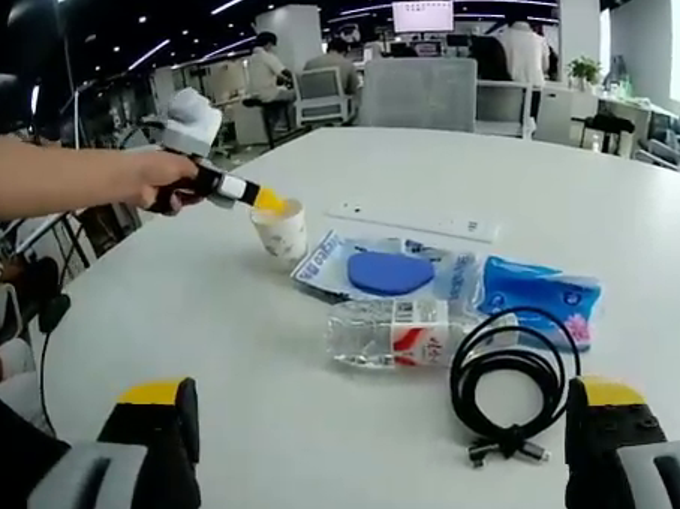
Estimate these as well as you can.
The bottle at pixel x=372, y=333 stays put; to reach it, must the power strip at pixel x=475, y=229 move farther from the camera or closer to it?
closer
With the wrist camera held in place, toward which side should the power strip at pixel x=475, y=229 be moved to centre it horizontally in the image?
left
Suppose the fingers open to 97 millimetres. Is the bottle at pixel x=372, y=333 narrow enough to slip between them? Return a boolean.
true
Looking at this image, is the power strip at pixel x=475, y=229 placed to the right or the left of the paper cup at pixel x=282, y=232?
right
which direction does the power strip at pixel x=475, y=229 need to be dragged to reach the bottle at pixel x=372, y=333, right or left?
left
Measured from the bottle at pixel x=372, y=333, is the paper cup at pixel x=282, y=232 up or down in the camera frame?
up
Considering only the image's vertical axis, to reach the bottle at pixel x=372, y=333, which way does the power strip at pixel x=475, y=229 need to move?
down
